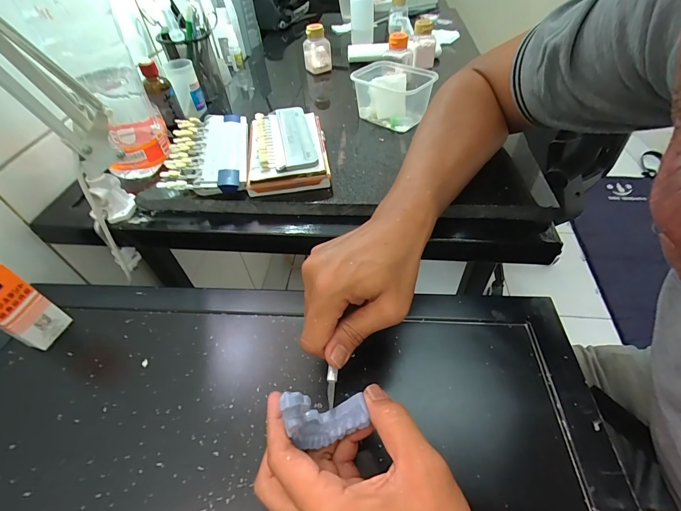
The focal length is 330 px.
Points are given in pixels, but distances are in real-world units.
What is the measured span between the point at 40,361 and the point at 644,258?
1.756m

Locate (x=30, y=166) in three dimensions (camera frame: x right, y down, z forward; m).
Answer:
(-0.401, -0.115, 0.425)

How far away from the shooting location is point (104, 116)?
0.336 m

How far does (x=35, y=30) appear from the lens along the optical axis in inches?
13.59

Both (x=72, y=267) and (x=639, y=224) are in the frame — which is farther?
(x=639, y=224)

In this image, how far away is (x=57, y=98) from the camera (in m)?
0.315

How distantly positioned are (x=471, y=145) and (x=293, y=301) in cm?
25.2

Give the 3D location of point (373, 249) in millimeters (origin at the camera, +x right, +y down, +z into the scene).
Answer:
(26, -5, 258)

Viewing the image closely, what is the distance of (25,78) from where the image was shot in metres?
0.289

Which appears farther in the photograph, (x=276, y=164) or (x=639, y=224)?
(x=639, y=224)

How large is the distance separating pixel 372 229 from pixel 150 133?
13.31 inches

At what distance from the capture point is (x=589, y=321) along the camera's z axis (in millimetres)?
1116

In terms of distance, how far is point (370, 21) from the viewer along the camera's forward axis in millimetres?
722

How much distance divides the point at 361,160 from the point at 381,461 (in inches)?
12.75

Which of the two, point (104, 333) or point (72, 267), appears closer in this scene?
point (104, 333)

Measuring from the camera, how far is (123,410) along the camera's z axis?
0.961ft

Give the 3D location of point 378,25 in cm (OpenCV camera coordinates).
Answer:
(9.7, -59.3, 84.6)

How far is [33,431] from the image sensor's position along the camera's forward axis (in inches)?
11.23

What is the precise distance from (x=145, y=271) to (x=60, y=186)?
0.632 feet

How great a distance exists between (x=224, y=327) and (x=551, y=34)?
0.407m

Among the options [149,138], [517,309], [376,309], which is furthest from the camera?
[149,138]

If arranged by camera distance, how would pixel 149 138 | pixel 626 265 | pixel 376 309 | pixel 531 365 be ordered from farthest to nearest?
pixel 626 265, pixel 149 138, pixel 531 365, pixel 376 309

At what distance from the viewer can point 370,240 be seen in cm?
26.8
